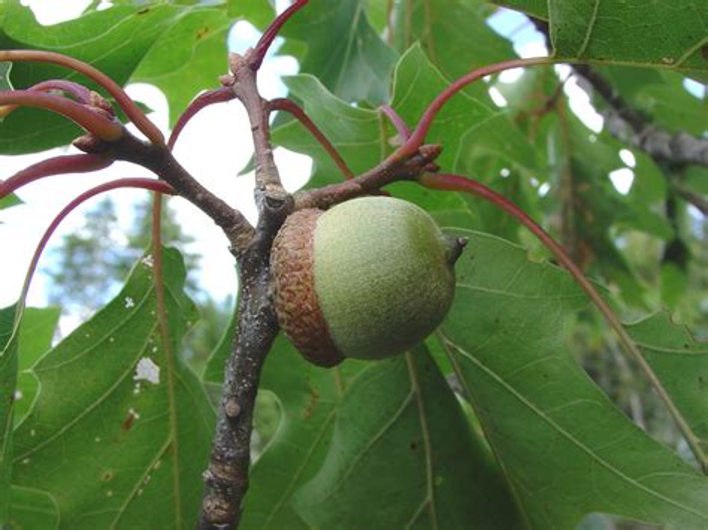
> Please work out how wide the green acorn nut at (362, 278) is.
Looks like 0.9 inches.
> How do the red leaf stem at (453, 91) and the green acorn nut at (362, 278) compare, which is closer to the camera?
That's the green acorn nut.
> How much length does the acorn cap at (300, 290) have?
That's around 0.8 inches.
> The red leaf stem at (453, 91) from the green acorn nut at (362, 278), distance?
Close to 1.7 inches.
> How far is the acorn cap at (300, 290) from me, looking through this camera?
It's 7.3 inches away.
